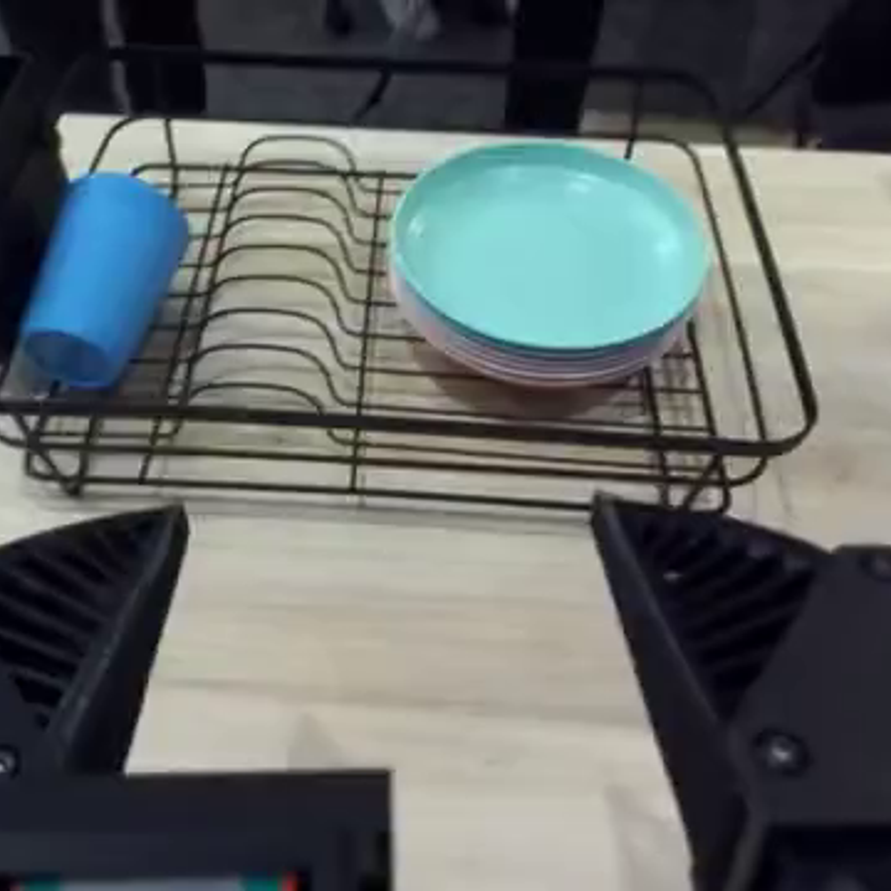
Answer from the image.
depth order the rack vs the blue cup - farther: The blue cup
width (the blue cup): 6.0 cm
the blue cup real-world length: 11.9 cm
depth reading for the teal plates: 53.5 cm
